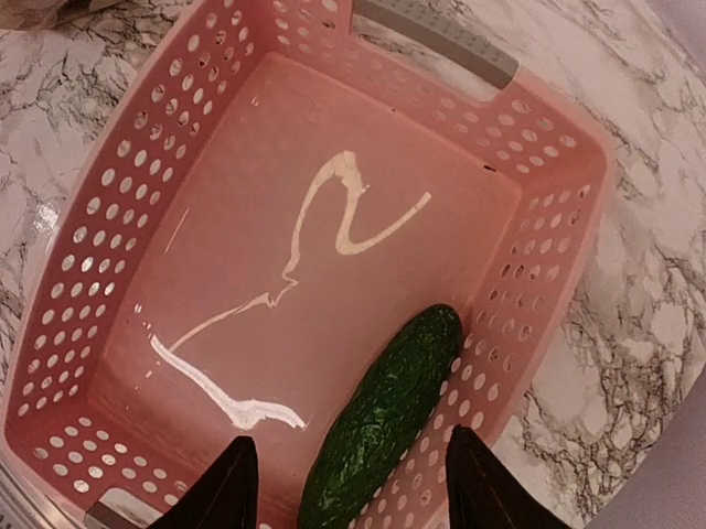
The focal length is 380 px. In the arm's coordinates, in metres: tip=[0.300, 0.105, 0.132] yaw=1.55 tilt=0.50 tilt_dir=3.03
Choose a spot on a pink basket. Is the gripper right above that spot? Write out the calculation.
Pink basket: at (288, 192)
Spot straight below the gripper: (335, 360)
Error right in the picture ≈ -0.026 m
Error up in the picture ≈ 0.097 m
Picture right, in the arm's axes = (cos(yaw), sin(yaw)) = (cos(1.55), sin(1.55)) = (0.021, 1.000)
Picture up, in the arm's axes = (-sin(yaw), cos(yaw)) = (-1.000, 0.021)
Move = error right · picture right + error up · picture up = -0.026 · (0.021, 1.000) + 0.097 · (-1.000, 0.021) = (-0.098, -0.024) m
Target = tip + move = (0.300, 0.105) + (-0.098, -0.024) = (0.202, 0.081) m
Distance to move = √((-0.098)² + (-0.024)²) = 0.101 m
Lined up (within 0.02 m)? 0.101 ≥ 0.02, so no
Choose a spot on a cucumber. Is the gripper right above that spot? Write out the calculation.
Cucumber: at (395, 397)
Spot straight below the gripper: (335, 360)
Error right in the picture ≈ 0.029 m
Error up in the picture ≈ -0.013 m
Picture right, in the arm's axes = (cos(yaw), sin(yaw)) = (cos(1.55), sin(1.55)) = (0.021, 1.000)
Picture up, in the arm's axes = (-sin(yaw), cos(yaw)) = (-1.000, 0.021)
Move = error right · picture right + error up · picture up = 0.029 · (0.021, 1.000) + (-0.013) · (-1.000, 0.021) = (0.014, 0.029) m
Target = tip + move = (0.300, 0.105) + (0.014, 0.029) = (0.314, 0.134) m
Distance to move = √(0.014² + 0.029²) = 0.032 m
Lined up (within 0.02 m)? 0.032 ≥ 0.02, so no
